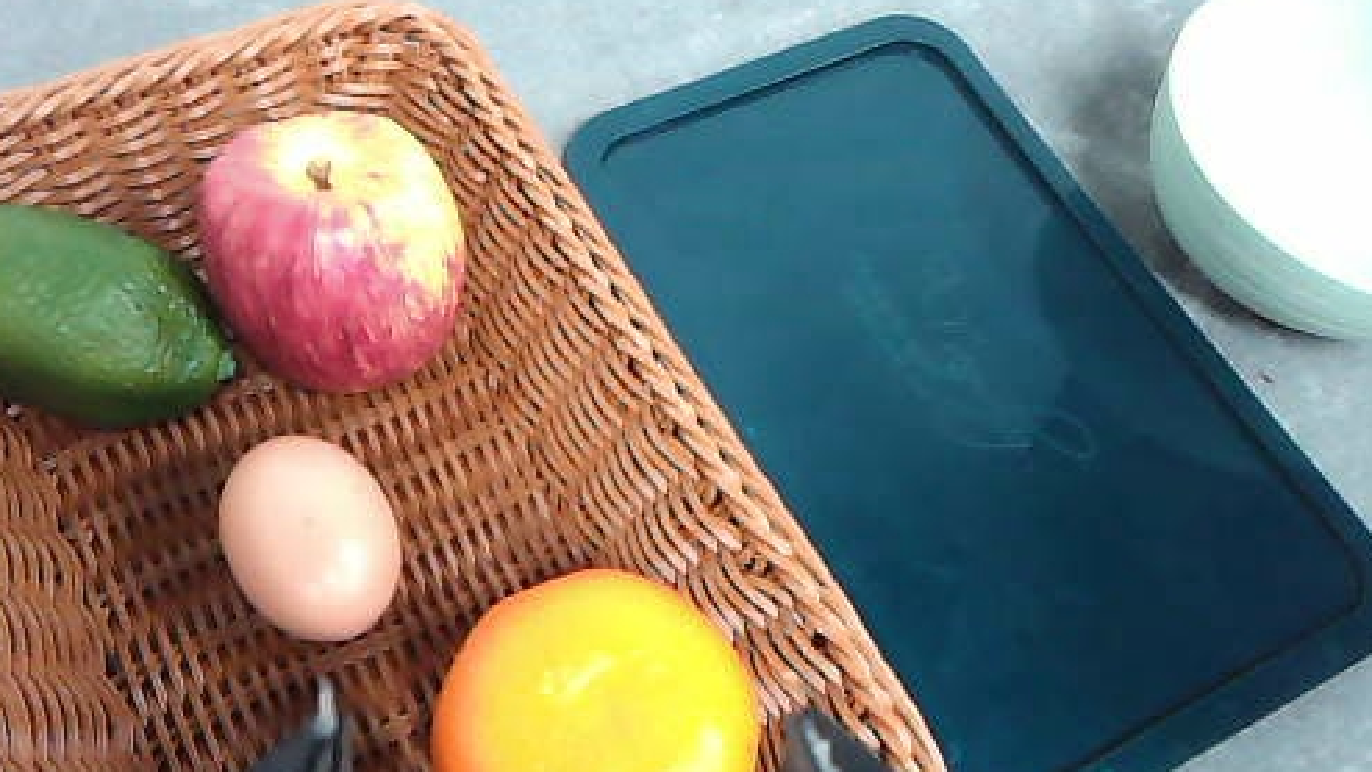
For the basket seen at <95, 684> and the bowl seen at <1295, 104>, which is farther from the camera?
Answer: The bowl.
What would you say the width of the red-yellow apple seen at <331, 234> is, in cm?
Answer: 6.7 centimetres.
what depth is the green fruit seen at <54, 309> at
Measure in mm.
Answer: 324 millimetres.
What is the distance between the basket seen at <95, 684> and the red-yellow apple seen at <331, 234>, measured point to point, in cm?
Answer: 13.0 centimetres.
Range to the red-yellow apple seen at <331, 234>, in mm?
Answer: 320 millimetres.
